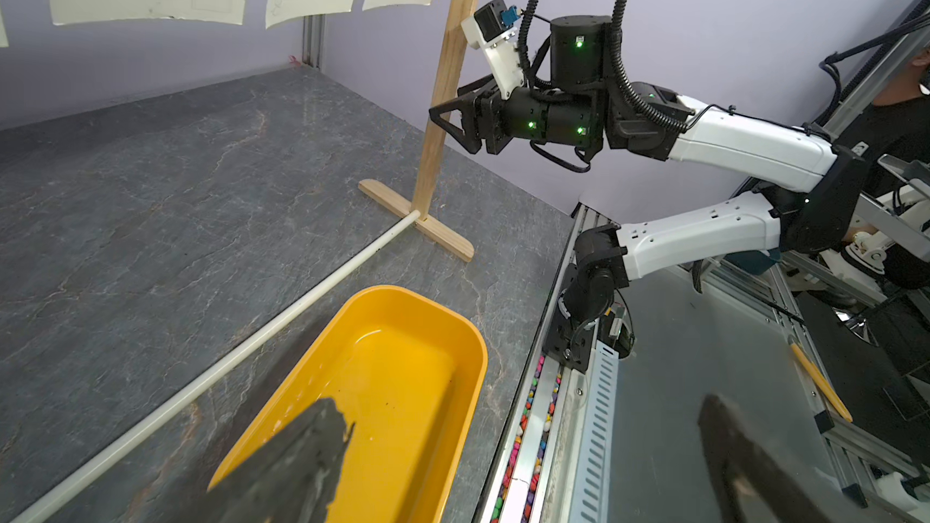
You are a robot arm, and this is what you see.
In this wrist-cam shot, is the yellow tray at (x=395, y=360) on the left or the right side of the fingers?
Left

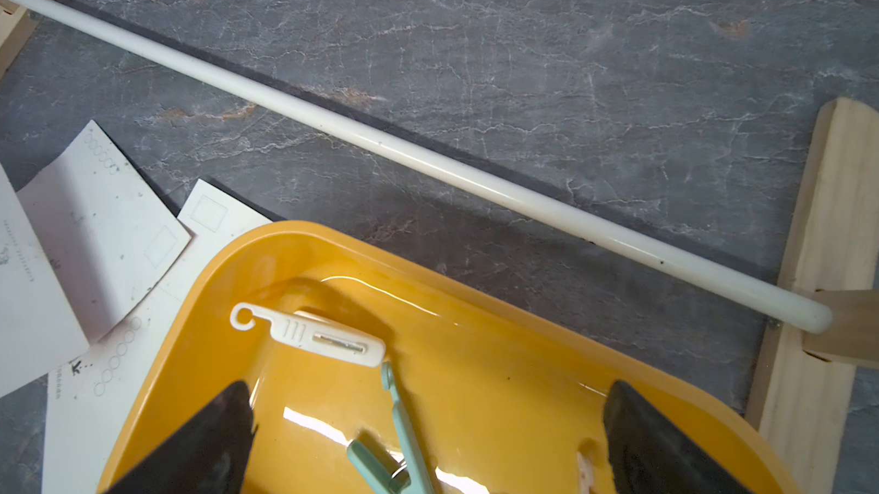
In this wrist-cam shot, is the white rod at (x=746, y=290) on the left or the right side of the fingers?
Right

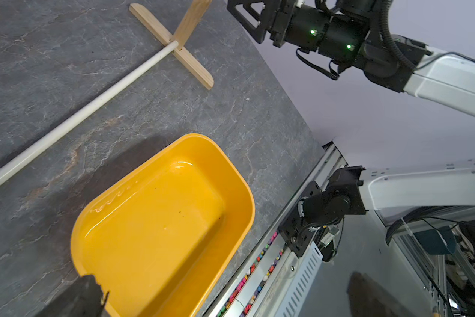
In this wrist-cam shot, is the yellow tray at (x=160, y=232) on the left or the right side of the fingers?
Left

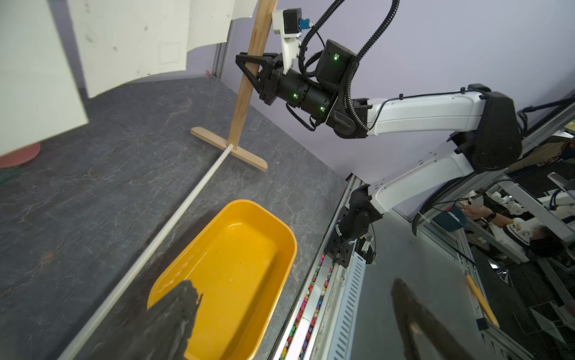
In this wrist-cam shot, is the yellow tray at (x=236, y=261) on the left or the right side of the fingers?
Left

